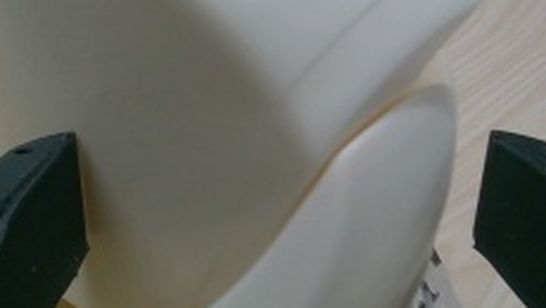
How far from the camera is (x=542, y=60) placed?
369mm

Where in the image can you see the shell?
[224,58]

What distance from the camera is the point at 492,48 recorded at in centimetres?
37.2

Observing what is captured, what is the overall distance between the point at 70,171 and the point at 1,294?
0.027 metres

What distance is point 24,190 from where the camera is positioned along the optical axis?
0.071m

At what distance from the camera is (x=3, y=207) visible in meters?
0.067

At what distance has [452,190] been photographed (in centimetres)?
28.9

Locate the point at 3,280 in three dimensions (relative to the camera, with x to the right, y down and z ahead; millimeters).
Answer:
(-35, 16, 64)

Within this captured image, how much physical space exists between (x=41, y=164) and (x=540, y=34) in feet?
1.299

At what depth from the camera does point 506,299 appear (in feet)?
0.827

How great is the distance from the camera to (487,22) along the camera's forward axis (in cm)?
39.3

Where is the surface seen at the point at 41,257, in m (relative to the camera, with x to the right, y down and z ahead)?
(-0.035, 0.016, 0.076)

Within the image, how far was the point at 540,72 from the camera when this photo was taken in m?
0.360
